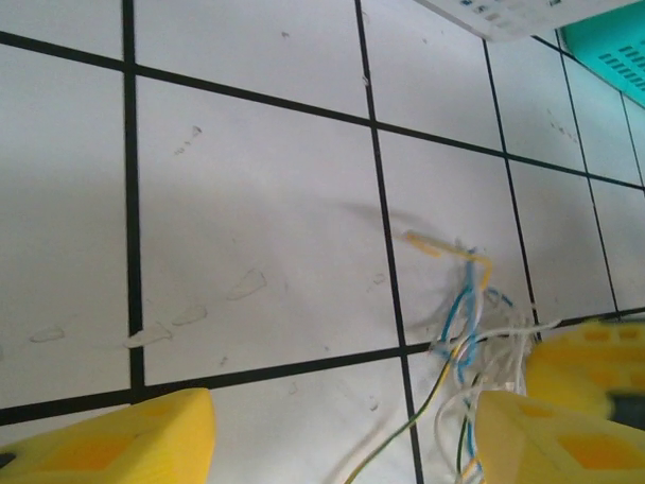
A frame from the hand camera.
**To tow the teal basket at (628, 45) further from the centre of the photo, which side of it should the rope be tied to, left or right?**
Right

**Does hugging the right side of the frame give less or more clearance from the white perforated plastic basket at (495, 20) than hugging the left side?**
Less

